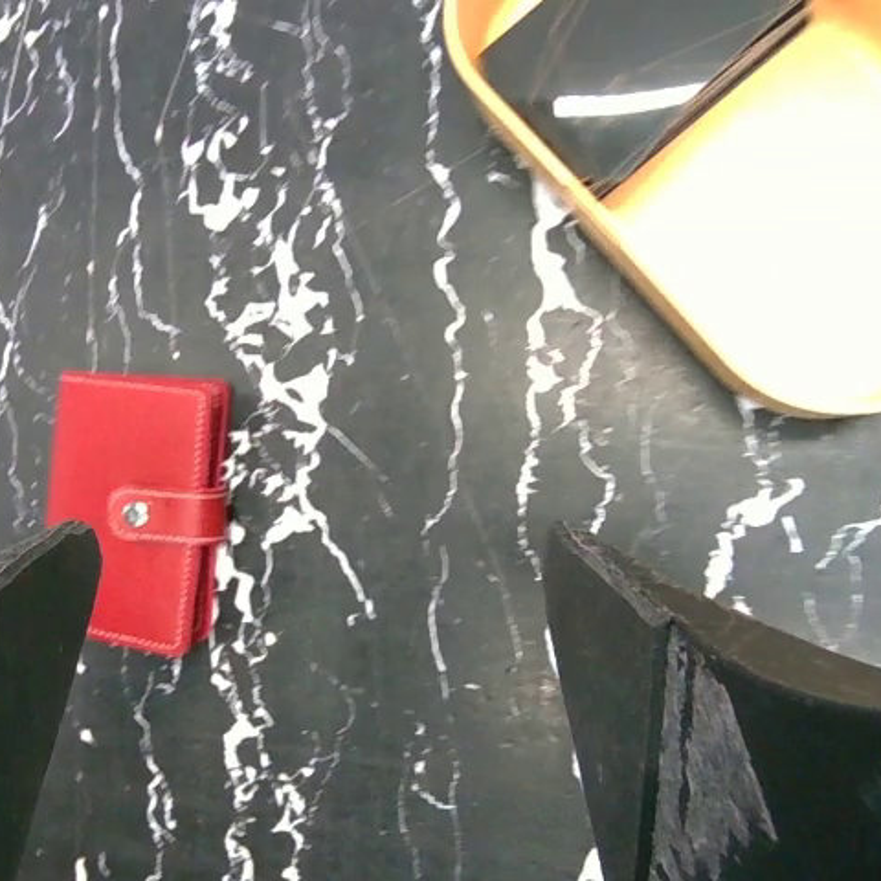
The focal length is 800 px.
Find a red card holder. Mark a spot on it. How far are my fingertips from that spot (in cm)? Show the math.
Where the fingertips would meet: at (315, 543), depth ≈ 14.9 cm
Red card holder: at (136, 423), depth ≈ 30.5 cm
Ahead = object depth − fingertip depth = 30.5 − 14.9 = 15.6 cm
Right of the fingertips ≈ -7.7 cm
Down from the fingertips ≈ -2.7 cm
Straight-line distance = √(ahead² + right² + down²) = √(15.6² + (-7.7)² + (-2.7)²) = 17.6 cm
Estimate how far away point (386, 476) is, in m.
0.29
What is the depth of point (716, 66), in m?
0.23
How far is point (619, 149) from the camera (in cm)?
24.2
